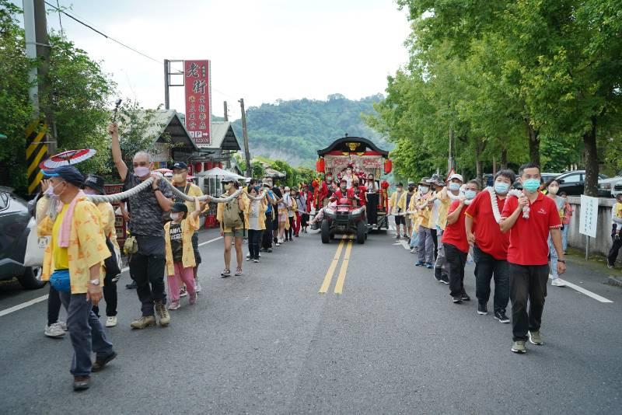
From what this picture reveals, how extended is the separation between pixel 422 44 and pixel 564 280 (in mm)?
11143

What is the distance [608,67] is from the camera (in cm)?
1312

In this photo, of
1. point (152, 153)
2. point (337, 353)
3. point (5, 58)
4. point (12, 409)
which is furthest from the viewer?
point (152, 153)

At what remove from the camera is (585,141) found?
15.4 meters

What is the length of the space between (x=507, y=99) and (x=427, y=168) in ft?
104

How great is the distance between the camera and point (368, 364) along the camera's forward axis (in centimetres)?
520

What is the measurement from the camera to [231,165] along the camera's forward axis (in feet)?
139

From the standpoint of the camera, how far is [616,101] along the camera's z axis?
555 inches

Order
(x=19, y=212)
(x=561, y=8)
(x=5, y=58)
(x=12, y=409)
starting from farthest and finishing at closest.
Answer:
1. (x=561, y=8)
2. (x=5, y=58)
3. (x=19, y=212)
4. (x=12, y=409)

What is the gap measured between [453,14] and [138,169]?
13750 millimetres

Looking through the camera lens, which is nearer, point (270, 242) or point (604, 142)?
point (270, 242)

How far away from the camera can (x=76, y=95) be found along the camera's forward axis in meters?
13.1

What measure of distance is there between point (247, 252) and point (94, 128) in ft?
16.0

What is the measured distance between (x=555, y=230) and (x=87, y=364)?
4.53m

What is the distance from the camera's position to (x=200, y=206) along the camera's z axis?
7.75 m

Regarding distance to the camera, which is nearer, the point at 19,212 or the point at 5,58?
the point at 19,212

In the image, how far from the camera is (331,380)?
4.76 meters

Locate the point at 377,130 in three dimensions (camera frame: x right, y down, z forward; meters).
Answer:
(5.27, -6.07, 45.00)

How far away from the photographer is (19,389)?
457cm

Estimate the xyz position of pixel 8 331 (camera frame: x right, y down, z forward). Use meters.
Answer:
(-3.40, 1.40, 6.38)

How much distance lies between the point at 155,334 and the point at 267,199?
25.5 feet

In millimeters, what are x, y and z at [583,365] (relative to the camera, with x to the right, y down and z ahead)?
(2505, 1454, 5215)

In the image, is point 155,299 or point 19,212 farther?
point 19,212
